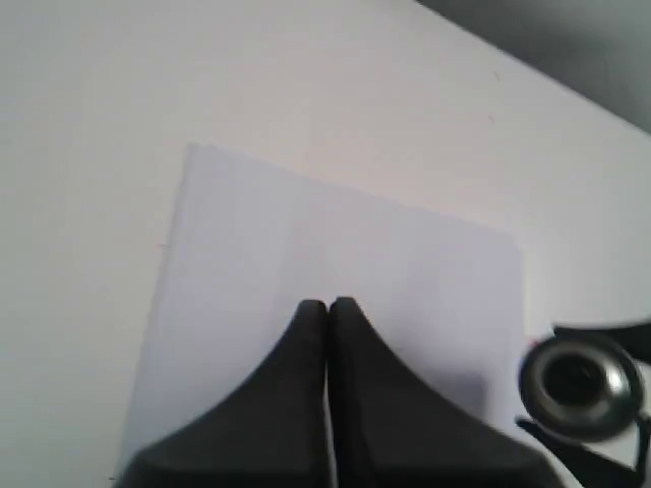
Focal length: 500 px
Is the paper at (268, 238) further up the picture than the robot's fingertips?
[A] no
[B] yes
B
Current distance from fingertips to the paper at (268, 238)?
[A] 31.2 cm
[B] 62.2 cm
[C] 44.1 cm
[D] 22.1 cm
D
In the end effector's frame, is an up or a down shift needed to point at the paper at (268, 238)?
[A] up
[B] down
B
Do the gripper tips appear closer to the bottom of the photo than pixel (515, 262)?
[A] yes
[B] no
A
